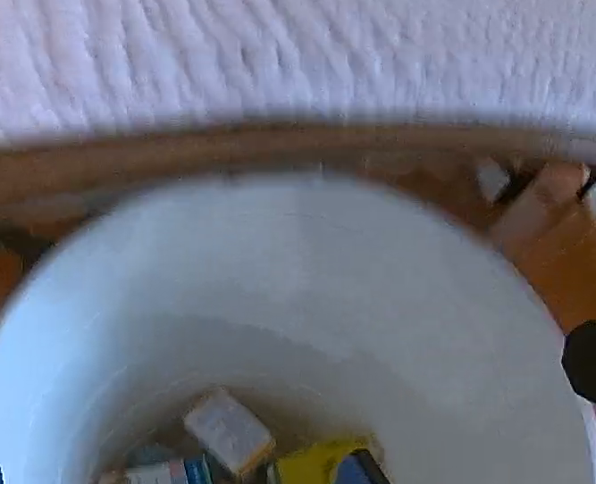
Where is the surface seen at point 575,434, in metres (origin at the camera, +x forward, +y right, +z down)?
(0.223, 0.135, 0.080)

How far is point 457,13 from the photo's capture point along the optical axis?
0.737 feet

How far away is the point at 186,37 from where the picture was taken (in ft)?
0.514

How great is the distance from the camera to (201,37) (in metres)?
0.159

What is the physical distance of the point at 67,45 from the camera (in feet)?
0.463

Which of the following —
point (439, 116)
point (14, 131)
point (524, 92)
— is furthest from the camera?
point (524, 92)

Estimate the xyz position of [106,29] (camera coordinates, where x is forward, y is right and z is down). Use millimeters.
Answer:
(150, -53, -66)

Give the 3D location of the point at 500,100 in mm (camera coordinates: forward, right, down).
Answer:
(193, 78, -54)

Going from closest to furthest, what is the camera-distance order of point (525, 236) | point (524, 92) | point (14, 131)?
point (14, 131)
point (524, 92)
point (525, 236)

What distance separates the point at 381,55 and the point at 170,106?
81 millimetres

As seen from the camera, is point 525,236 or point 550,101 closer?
point 550,101

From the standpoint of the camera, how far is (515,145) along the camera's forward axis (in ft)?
0.606

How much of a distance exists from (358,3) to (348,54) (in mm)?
40

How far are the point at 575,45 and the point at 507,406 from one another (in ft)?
0.631

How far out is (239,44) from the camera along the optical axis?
0.162m

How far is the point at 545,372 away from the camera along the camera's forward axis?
0.237 metres

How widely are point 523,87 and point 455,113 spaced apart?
55 mm

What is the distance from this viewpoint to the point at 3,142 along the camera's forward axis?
11.7cm

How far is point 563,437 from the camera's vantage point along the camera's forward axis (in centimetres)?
22.7

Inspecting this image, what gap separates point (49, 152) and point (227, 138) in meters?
0.045

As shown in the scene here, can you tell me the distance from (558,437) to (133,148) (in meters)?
0.223
